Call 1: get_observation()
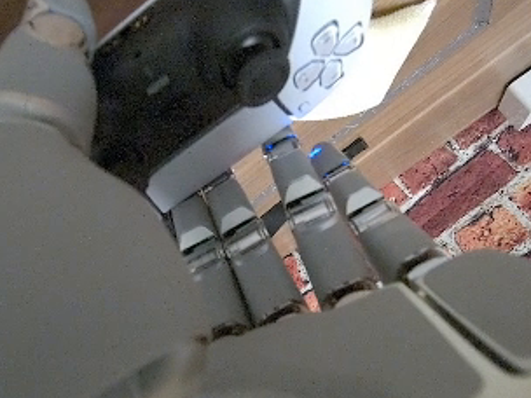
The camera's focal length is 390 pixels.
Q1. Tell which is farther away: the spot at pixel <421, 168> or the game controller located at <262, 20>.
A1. The spot at pixel <421, 168>

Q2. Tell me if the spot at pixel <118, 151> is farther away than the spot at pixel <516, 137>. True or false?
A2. False

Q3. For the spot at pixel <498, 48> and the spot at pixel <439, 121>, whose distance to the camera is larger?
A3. The spot at pixel <439, 121>

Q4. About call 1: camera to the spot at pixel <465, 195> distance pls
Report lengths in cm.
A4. 62 cm

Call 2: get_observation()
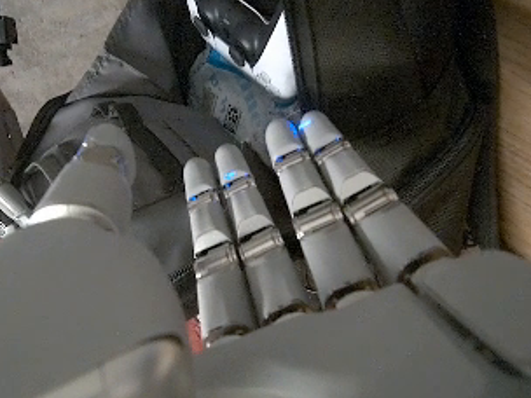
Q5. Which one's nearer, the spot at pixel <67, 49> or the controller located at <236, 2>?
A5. The controller located at <236, 2>

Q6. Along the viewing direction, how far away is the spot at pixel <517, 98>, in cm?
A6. 26 cm

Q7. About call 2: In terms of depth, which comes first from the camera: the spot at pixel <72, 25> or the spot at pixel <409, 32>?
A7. The spot at pixel <409, 32>

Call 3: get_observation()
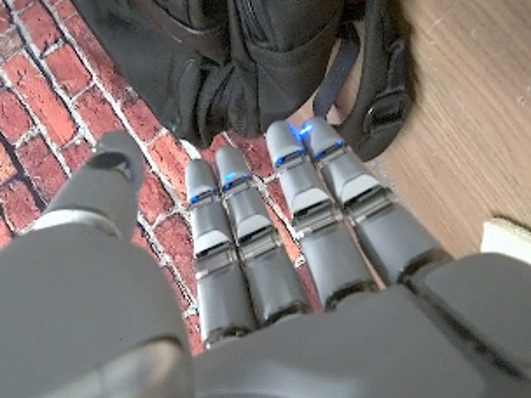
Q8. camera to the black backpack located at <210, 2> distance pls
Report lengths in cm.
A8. 25 cm

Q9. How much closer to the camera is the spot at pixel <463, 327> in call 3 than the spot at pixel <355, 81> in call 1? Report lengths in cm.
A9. 22 cm

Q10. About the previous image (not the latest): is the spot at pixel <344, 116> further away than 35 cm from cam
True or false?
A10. False

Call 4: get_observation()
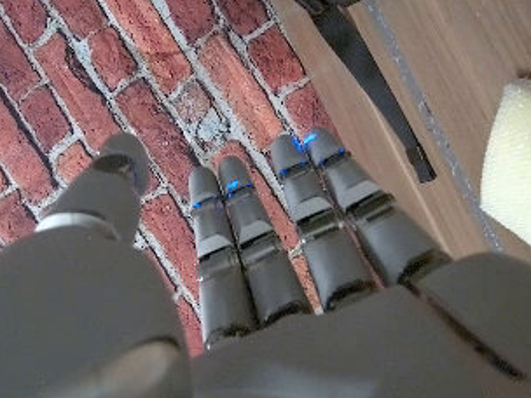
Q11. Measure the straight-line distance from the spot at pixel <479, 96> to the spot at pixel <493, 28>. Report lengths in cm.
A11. 5 cm

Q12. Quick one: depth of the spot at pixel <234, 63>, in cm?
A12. 61 cm

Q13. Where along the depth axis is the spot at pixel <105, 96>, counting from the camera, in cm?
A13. 60 cm

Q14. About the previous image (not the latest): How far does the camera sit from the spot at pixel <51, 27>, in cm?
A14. 75 cm

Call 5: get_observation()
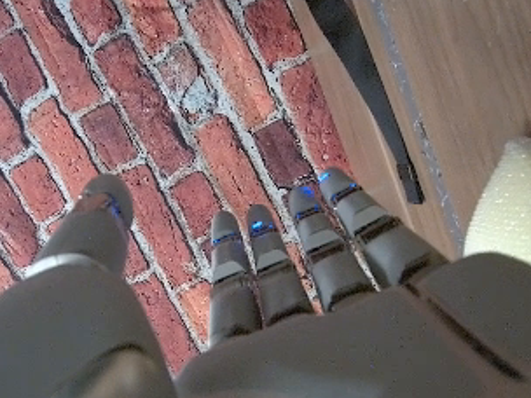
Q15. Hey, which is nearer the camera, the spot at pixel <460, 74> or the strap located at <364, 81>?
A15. The spot at pixel <460, 74>

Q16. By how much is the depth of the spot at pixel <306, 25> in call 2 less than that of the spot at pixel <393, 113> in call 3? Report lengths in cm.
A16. 12 cm

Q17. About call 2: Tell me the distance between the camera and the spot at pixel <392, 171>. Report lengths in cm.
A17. 22 cm

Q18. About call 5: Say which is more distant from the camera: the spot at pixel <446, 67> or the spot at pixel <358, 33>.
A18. The spot at pixel <358, 33>

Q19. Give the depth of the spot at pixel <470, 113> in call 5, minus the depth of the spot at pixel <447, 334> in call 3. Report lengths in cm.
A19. 16 cm

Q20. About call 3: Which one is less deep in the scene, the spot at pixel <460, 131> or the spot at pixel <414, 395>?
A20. The spot at pixel <414, 395>

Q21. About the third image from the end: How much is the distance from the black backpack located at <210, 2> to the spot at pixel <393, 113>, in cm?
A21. 16 cm

